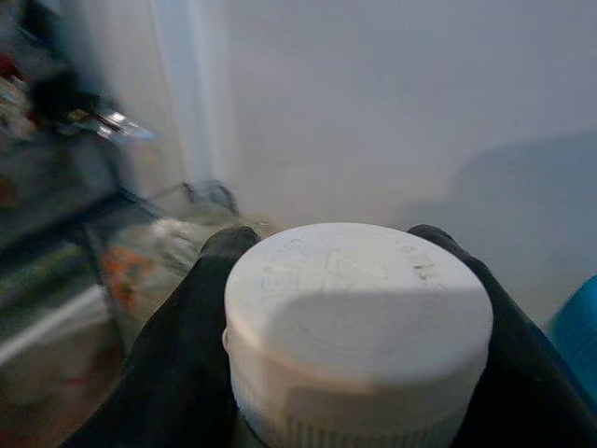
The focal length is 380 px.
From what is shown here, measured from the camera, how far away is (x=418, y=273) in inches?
2.46

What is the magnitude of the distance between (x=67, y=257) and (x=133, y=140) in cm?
15.9

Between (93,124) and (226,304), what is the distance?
40.2cm

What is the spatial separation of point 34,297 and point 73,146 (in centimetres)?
17.1

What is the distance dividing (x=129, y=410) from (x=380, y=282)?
42 mm

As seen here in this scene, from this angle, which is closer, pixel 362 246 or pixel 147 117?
pixel 362 246

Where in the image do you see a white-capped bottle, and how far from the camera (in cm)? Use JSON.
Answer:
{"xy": [359, 327], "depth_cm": 5.5}

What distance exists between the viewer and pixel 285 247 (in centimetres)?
6.6

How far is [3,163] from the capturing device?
0.382 meters

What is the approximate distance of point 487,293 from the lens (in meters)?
0.065

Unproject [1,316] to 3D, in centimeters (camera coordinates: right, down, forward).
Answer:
(-30.2, 10.0, 38.2)

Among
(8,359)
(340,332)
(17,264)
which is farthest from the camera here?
(17,264)

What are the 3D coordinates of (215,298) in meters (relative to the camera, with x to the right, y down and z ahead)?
(-0.014, 0.013, 0.063)

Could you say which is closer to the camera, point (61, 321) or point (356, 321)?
point (356, 321)

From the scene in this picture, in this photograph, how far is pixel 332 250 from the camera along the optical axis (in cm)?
6.6

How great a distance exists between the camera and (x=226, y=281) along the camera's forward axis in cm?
6.6

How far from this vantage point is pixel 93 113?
385 millimetres

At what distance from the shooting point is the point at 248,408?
5.8 cm
